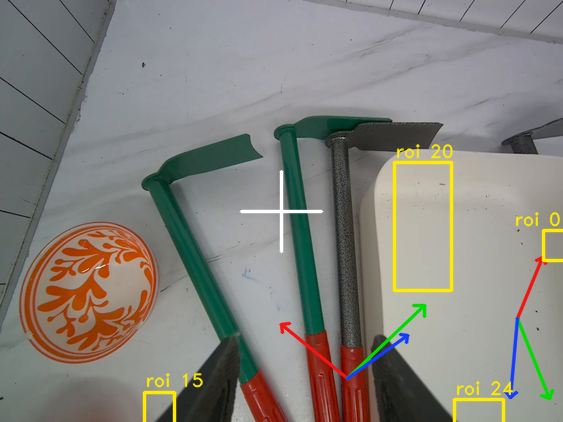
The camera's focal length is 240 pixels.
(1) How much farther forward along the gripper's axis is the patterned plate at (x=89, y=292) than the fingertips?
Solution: 120 mm
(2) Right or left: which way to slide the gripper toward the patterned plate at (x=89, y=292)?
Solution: left
